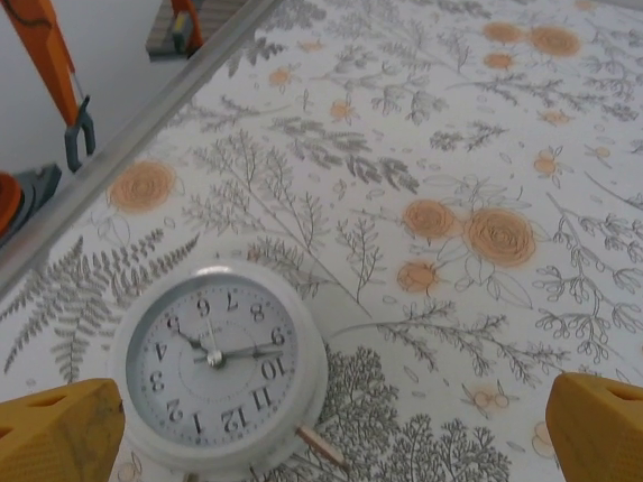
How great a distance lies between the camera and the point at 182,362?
0.17m

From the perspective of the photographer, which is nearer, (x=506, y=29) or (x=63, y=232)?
(x=63, y=232)

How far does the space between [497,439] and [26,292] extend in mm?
249

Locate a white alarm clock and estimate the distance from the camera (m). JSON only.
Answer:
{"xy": [213, 363], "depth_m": 0.173}

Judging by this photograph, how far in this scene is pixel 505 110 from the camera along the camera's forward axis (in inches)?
12.06

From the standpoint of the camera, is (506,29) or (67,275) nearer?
(67,275)

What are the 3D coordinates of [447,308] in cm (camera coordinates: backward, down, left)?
(-22.8, 3.5, -6.5)

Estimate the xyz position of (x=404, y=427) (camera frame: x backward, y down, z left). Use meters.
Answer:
(-0.198, 0.084, -0.037)

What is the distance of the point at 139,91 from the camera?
0.37 meters

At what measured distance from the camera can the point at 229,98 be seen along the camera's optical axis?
319mm

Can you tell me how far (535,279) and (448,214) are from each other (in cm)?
5.9

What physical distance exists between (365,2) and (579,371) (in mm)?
333

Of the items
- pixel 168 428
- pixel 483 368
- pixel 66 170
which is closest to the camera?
pixel 168 428

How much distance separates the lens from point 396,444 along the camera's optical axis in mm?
195

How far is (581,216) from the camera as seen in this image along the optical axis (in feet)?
0.84

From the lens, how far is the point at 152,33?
1.193 feet

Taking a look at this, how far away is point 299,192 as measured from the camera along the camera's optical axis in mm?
271

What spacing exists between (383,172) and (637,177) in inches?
6.26
